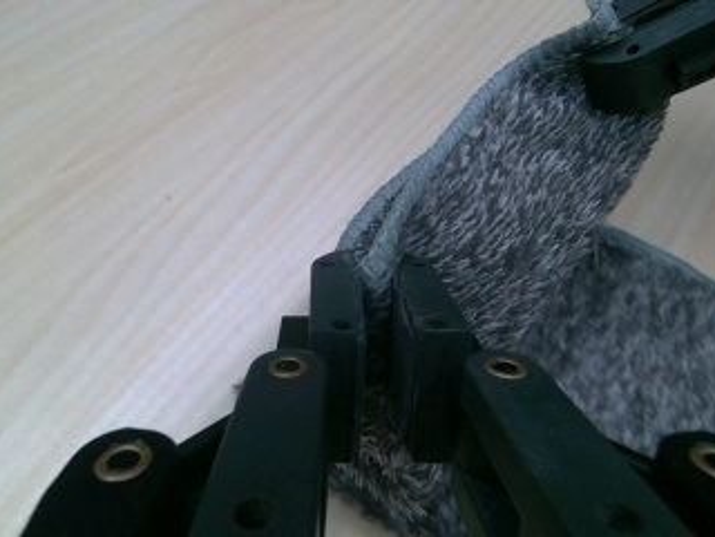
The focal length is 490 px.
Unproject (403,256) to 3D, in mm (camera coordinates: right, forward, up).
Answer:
(9, 99, 2)

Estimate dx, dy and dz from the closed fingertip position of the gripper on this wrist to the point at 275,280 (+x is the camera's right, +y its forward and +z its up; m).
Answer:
(-0.035, 0.080, 0.003)

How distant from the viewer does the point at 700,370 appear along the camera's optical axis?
173 mm

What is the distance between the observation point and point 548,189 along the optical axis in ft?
0.426

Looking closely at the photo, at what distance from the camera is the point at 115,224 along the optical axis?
0.678 ft

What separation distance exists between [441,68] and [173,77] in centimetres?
14.7

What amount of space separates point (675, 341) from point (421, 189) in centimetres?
13.5

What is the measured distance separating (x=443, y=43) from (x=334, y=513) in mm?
248

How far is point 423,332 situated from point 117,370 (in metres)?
0.142

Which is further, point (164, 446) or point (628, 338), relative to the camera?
point (628, 338)

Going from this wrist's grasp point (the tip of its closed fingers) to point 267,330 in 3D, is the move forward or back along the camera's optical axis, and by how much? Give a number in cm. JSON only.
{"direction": "forward", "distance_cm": 6.8}

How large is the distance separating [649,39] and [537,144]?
0.119 ft

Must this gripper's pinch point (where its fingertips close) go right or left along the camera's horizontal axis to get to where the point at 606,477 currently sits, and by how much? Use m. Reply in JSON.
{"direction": "right", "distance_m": 0.023}

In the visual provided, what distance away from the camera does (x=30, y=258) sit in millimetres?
196

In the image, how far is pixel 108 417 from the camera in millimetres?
163

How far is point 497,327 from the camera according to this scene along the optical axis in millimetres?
113

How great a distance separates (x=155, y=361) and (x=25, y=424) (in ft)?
0.157

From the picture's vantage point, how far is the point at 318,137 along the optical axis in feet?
0.776

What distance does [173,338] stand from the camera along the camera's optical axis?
0.179 m

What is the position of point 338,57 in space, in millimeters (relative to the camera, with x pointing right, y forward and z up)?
(-11, 270, 118)

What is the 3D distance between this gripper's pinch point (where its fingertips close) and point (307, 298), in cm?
7.9

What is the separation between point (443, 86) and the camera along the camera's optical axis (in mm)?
258

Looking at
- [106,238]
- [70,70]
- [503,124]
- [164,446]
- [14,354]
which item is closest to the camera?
[164,446]

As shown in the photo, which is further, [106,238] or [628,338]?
[106,238]

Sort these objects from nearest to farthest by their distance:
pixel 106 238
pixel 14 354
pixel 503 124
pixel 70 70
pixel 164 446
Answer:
pixel 164 446 → pixel 503 124 → pixel 14 354 → pixel 106 238 → pixel 70 70

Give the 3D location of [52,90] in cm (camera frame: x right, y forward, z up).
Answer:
(-16.7, 25.3, 9.7)

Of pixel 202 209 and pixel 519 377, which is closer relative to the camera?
pixel 519 377
